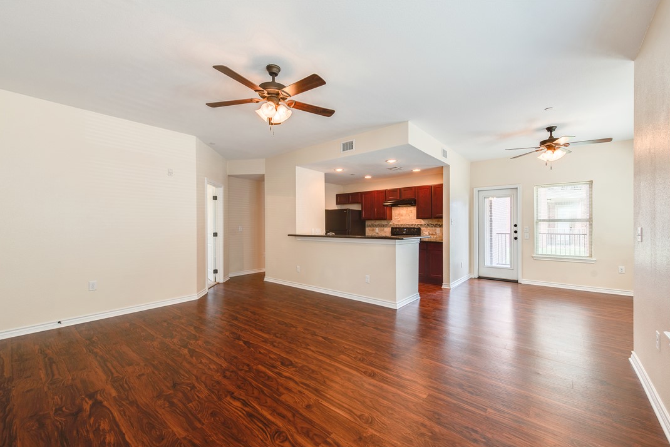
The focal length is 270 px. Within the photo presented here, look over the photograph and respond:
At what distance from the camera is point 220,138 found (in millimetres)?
4513

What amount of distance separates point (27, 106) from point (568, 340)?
653cm

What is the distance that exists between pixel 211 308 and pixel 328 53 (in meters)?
3.69

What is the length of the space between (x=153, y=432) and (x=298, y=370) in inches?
40.6

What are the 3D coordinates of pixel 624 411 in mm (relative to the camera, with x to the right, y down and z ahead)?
(1916, 1245, 1779)

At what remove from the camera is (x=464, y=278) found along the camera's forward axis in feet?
19.5

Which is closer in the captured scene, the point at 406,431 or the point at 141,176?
the point at 406,431

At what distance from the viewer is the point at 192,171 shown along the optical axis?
447cm

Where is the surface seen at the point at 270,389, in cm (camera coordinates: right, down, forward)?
(-49, 125, 203)

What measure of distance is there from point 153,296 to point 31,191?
191cm

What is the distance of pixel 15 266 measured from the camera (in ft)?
9.83

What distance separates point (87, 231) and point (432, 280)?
19.2 ft

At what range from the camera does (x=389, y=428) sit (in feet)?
5.37

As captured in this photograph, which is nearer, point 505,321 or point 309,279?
point 505,321

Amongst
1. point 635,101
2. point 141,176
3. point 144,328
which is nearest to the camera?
point 635,101

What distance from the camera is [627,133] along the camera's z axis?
4.28 m

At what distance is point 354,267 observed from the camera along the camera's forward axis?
453cm

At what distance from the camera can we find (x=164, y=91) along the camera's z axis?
2920 mm

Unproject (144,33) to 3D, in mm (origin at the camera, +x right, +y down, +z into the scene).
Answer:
(-1439, -1434, 2033)

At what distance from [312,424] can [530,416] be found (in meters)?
1.40

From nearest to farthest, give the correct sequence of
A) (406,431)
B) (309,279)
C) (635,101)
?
(406,431) < (635,101) < (309,279)

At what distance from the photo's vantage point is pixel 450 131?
13.9 ft
